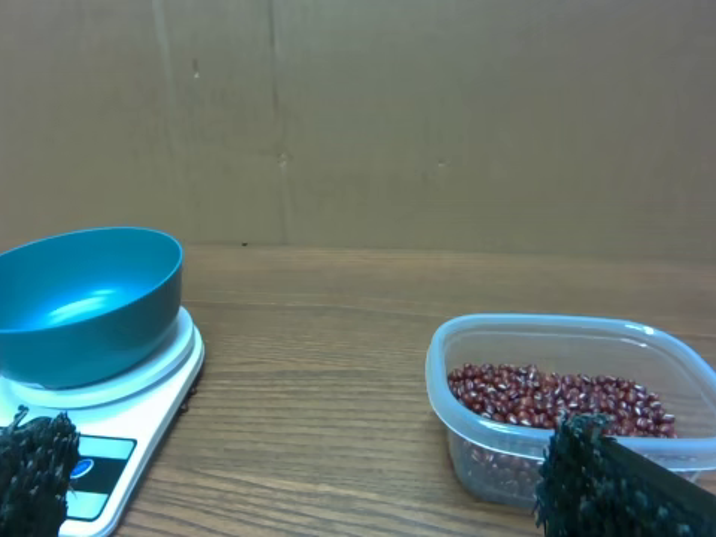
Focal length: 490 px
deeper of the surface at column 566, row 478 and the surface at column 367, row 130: surface at column 367, row 130
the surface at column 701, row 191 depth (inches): 22
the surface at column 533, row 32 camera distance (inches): 20
